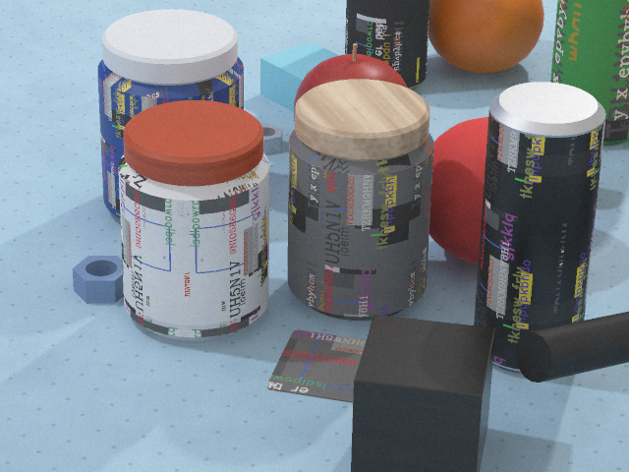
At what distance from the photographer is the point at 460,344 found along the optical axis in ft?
2.56

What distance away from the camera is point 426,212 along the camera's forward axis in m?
0.89

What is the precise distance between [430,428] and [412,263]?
14.7 centimetres

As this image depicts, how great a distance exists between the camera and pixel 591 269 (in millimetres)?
947

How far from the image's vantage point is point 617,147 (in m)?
1.08

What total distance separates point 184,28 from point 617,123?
0.28 m

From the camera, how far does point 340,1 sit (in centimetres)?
127.4

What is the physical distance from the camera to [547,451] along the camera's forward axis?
80.3 cm

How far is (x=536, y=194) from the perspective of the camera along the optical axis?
806 millimetres

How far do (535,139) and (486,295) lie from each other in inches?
3.60

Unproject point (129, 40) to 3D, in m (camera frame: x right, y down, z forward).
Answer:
(-0.098, -0.103, 0.942)

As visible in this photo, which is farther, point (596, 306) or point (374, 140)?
point (596, 306)

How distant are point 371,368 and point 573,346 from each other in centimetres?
8.6

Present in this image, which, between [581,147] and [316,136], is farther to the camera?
[316,136]

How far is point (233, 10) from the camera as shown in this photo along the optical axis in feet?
4.12

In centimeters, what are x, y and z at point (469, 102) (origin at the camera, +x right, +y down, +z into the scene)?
(9.8, -8.4, 112.8)
